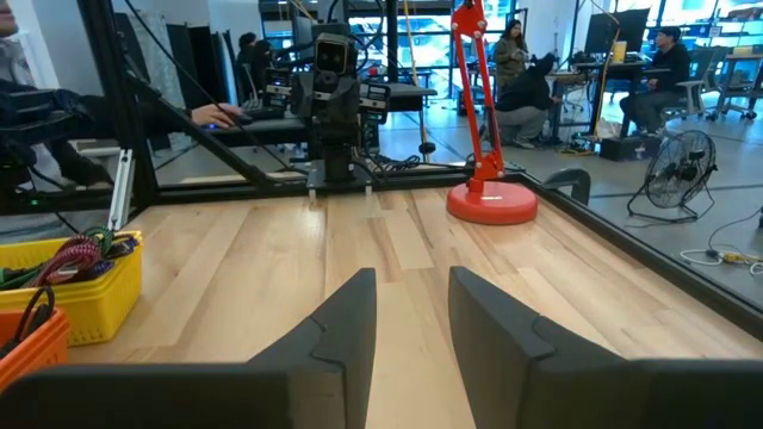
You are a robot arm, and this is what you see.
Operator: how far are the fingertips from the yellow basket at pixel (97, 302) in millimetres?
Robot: Approx. 349 mm.
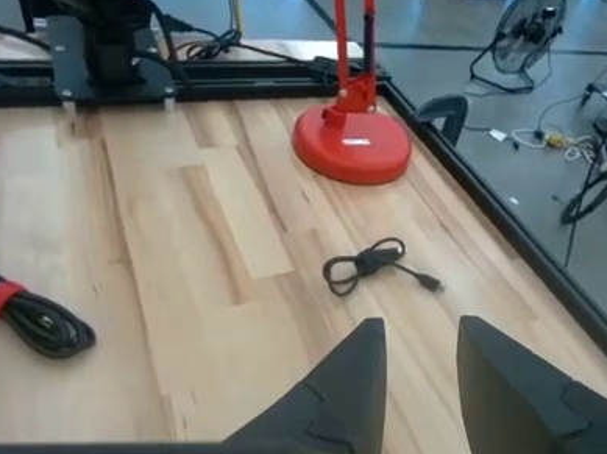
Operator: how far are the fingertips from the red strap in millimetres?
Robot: Approx. 374 mm.
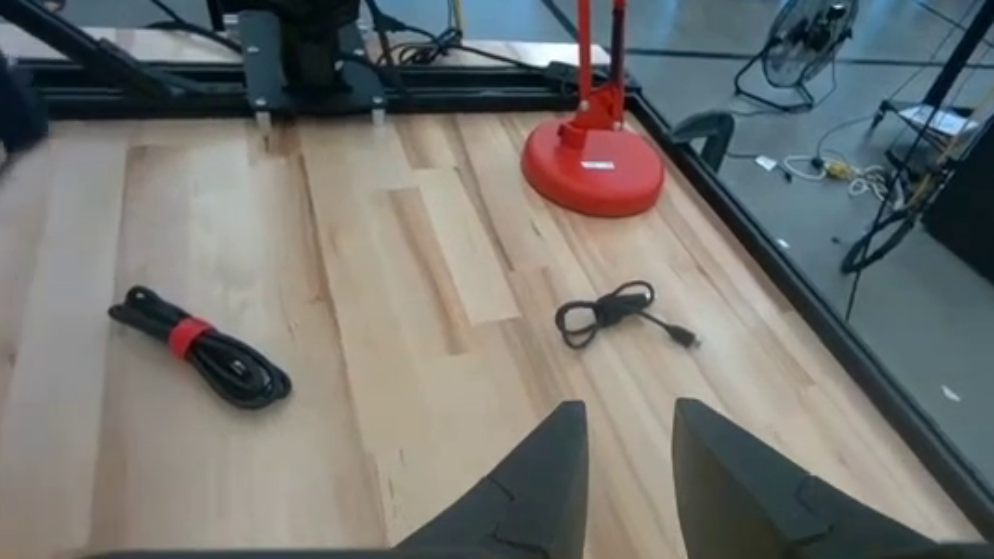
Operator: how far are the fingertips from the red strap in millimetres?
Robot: Approx. 364 mm.
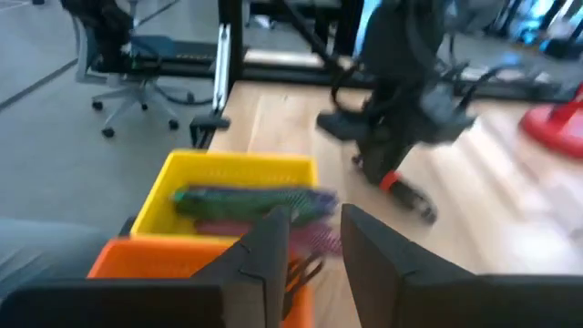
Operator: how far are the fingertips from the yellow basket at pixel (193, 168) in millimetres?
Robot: Approx. 229 mm.
